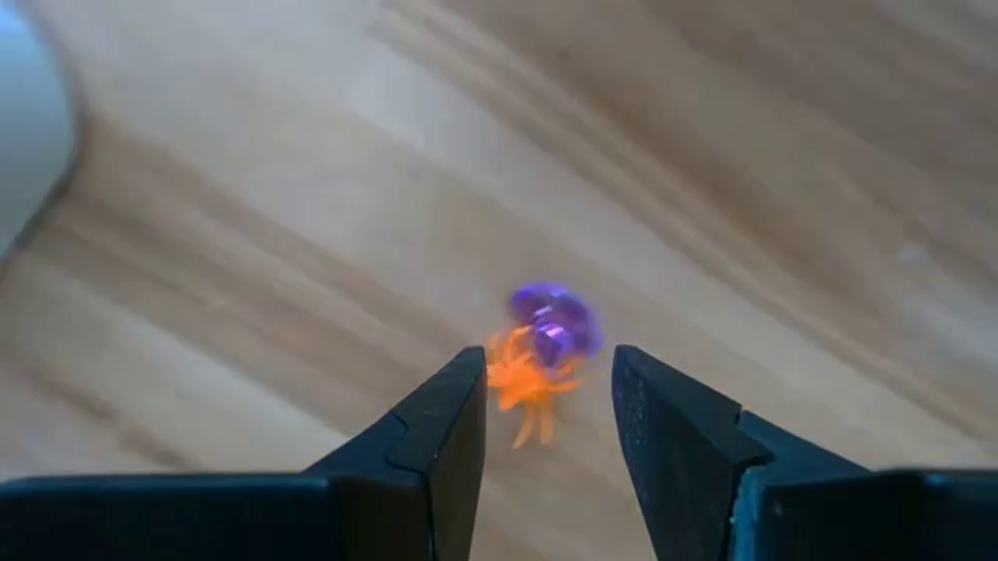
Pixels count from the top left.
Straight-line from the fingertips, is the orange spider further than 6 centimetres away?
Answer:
No
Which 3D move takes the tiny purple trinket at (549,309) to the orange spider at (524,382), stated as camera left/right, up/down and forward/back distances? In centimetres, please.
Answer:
Left: 0.6 centimetres; down: 2.0 centimetres; forward: 0.9 centimetres
